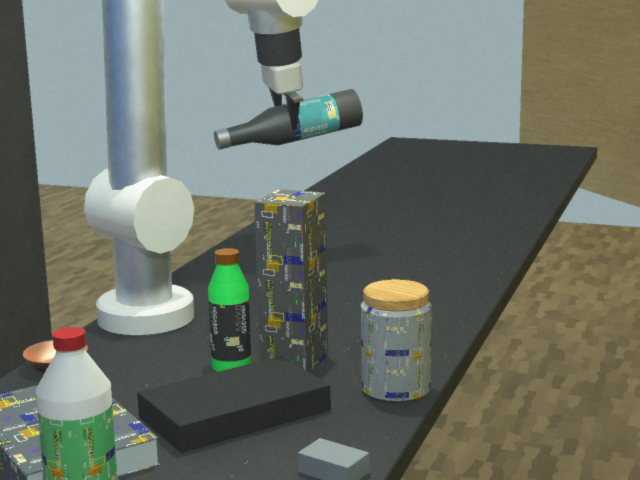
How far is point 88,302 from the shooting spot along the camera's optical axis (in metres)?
4.534

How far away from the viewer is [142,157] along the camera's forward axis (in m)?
1.480

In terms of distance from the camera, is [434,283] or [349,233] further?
[349,233]

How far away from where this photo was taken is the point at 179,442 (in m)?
1.175

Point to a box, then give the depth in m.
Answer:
[232,403], 1.222 m

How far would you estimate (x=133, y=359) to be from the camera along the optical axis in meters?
1.438

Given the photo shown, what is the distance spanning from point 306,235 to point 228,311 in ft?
0.455

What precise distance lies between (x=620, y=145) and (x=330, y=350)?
4.822 metres

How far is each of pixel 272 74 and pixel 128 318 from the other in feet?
1.398

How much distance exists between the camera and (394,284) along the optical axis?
4.288 ft

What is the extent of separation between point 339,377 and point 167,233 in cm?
32.4

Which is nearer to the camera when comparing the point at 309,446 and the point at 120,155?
the point at 309,446

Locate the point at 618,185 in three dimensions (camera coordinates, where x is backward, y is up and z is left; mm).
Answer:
(-6015, 296, -1623)

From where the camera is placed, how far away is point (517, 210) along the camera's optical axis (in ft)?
7.050

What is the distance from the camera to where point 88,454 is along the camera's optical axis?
102.4 centimetres

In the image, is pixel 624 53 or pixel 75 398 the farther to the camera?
pixel 624 53

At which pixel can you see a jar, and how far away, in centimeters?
(396,341), 126.4 centimeters

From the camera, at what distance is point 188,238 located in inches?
214.38

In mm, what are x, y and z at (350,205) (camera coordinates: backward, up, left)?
(-2210, 69, -61)
